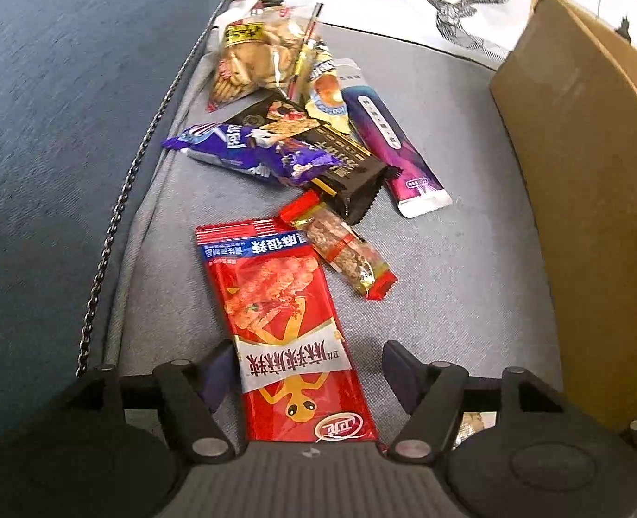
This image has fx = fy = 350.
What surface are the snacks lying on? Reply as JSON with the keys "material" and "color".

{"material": "fabric", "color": "grey"}

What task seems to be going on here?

Picking up packaged snacks

What's the 3D distance the red snack packet at pixel 288,339 to the grey cushion at pixel 453,288 in centimeters? Answer in JSON.

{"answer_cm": 10.3}

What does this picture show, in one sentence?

A black two-fingered gripper is positioned over a red snack packet, with several other packaged snacks lying beyond it on grey fabric and a brown box to the right.

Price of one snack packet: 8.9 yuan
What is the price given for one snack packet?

8.9 yuan

How far away does the red snack packet at pixel 288,339 sit from the point where this was shot in centimeters? Answer in JSON.

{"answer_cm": 15.8}

